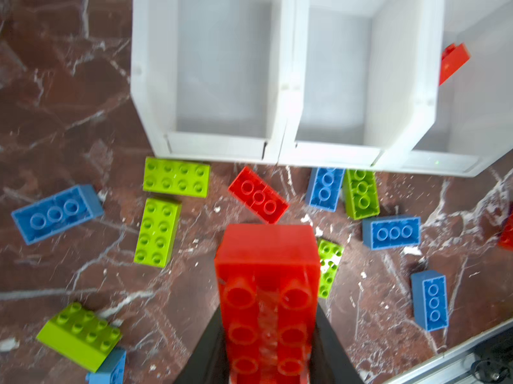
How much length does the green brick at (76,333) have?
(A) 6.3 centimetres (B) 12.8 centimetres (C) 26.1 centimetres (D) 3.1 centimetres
A
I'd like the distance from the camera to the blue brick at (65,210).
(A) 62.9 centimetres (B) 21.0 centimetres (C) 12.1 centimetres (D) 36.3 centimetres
B
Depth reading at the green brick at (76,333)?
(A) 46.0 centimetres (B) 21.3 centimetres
B
